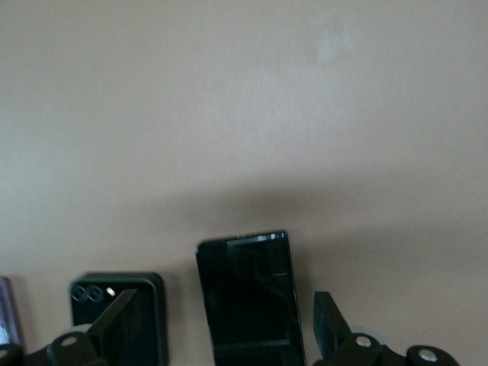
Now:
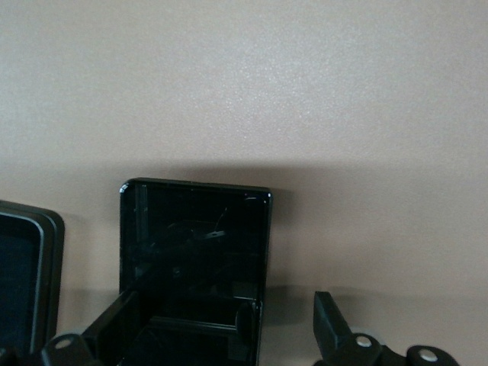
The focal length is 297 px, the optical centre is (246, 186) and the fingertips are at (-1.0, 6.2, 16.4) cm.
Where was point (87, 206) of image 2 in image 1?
[174, 264]
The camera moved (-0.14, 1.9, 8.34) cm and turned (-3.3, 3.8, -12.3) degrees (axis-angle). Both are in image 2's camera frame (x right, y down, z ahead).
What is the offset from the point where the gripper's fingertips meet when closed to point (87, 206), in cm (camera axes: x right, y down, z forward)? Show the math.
Match in image 1: (174, 264)
Lens distortion: small
Corrected for the turn = (174, 264) rotated by (3.3, -3.8, 12.3) degrees = (141, 228)
Parallax in x = 141 - 87 = 54 px
Pixels from centre = 141 - 246 = -105 px
Depth = (focal length * move right - pixels from centre * move ahead) / parallax = (297 * (-0.14) - (-105) * 8.34) / 54 = (-41.58 - (-875.7)) / 54 = 834.12 / 54 = 15.4 cm
Right of the camera = (x - centre x) * depth / focal length = (87 - 246) * 15.4 / 297 = -8.2 cm
Down from the camera = (y - centre y) * depth / focal length = (206 - 186) * 15.4 / 297 = 1.0 cm
Offset = (right, down, depth) - fingertips = (-8.2, 1.0, 15.4) - (-1.0, 6.2, 16.4) = (-7.2, -5.2, -1.0) cm
Between the fingers? no
